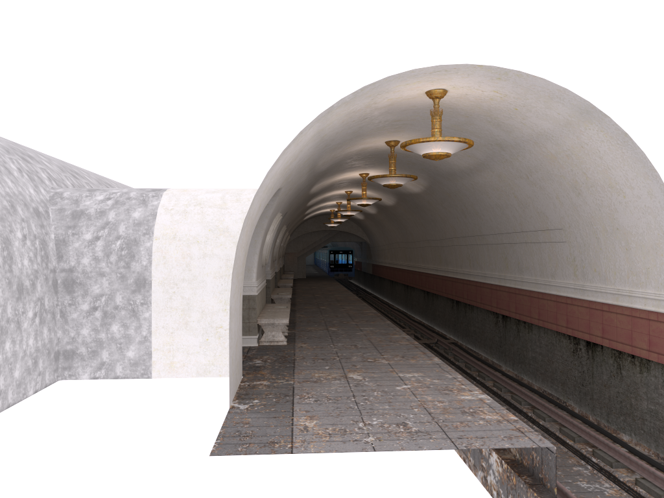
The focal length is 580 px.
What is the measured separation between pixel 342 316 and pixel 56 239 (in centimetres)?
884

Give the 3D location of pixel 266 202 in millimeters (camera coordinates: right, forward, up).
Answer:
(-969, 8551, 689)

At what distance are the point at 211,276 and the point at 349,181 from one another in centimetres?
1039

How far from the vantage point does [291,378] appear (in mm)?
8159

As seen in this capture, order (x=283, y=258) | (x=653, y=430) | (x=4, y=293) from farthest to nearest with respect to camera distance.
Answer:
(x=283, y=258)
(x=653, y=430)
(x=4, y=293)

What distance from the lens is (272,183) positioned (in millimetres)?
7900

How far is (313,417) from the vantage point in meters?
6.23

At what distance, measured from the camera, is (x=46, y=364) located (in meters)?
7.68

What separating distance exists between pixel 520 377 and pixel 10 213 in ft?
33.6

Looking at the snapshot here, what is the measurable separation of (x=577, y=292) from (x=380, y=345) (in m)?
3.61

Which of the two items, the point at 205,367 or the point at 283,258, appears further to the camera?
the point at 283,258

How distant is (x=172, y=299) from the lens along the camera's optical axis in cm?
821

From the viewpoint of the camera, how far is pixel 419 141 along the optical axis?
758 centimetres

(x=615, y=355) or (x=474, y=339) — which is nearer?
(x=615, y=355)

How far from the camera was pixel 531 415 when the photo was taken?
32.4 feet

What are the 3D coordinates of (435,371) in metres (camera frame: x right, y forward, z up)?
(1.55, 8.60, -1.83)

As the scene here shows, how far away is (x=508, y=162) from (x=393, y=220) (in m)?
14.0

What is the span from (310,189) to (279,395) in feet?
30.6

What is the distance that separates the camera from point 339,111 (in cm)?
741

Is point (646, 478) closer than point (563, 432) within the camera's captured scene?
Yes

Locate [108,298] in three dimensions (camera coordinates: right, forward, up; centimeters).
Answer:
(-317, 816, -70)

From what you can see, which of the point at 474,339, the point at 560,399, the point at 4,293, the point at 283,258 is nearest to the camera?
the point at 4,293

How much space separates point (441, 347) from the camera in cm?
1641
